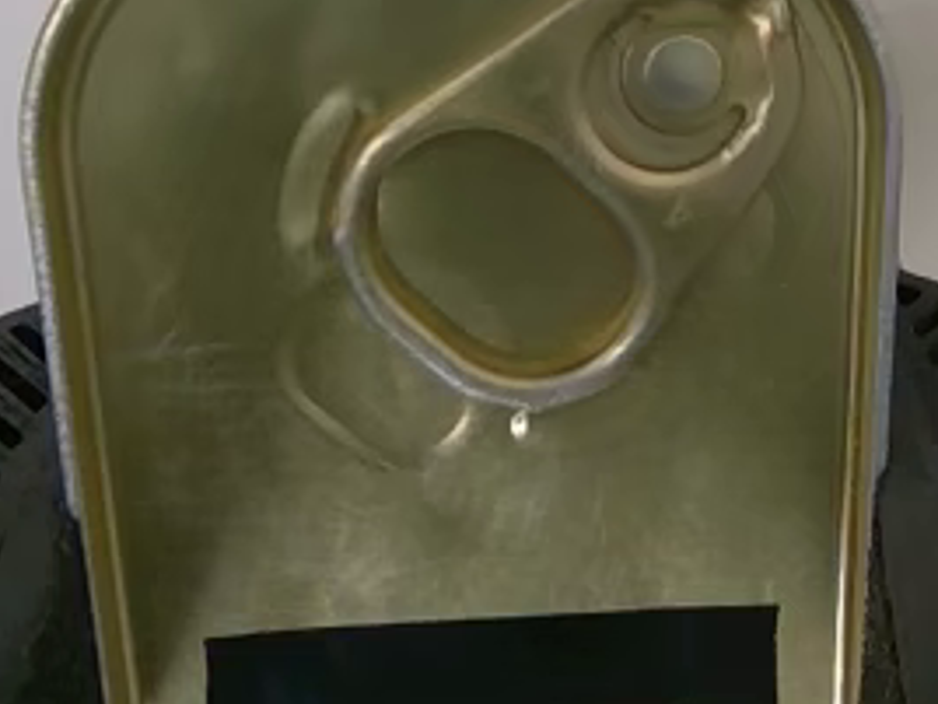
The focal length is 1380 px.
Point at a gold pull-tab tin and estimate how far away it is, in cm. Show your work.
Location: (460, 187)
Edges: (68, 462), (876, 462)
Apparent span = 876 − 68 = 808 px
True span ≈ 5.2 cm
Depth = focal length × true span / apparent span = 1380 × 5.2 / 808 = 8.9 cm
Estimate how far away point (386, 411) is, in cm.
8.9
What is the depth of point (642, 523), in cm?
9.2
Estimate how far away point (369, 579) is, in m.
0.09
